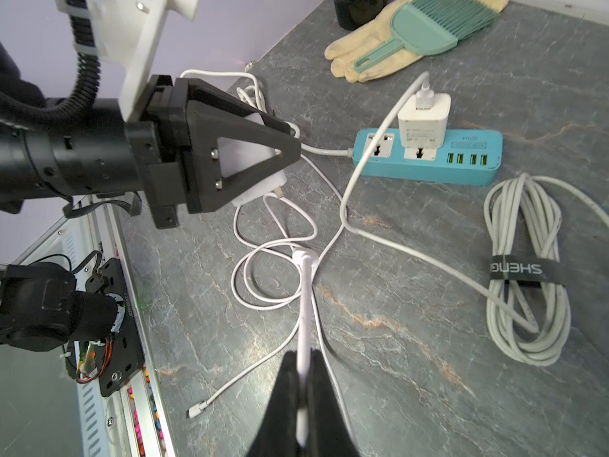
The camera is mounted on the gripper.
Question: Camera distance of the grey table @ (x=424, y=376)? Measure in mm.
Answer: Roughly 249 millimeters.

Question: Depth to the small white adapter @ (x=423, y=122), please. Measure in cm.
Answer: The camera is 25.5 centimeters from the small white adapter @ (x=423, y=122).

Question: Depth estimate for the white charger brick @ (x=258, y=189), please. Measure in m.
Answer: Looks like 0.196 meters.

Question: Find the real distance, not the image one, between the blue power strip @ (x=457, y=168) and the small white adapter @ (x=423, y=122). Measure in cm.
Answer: I get 6.5 centimeters.

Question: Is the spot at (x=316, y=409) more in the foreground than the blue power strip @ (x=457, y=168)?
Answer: Yes.

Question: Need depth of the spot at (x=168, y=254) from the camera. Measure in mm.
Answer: Maybe 410 millimeters.

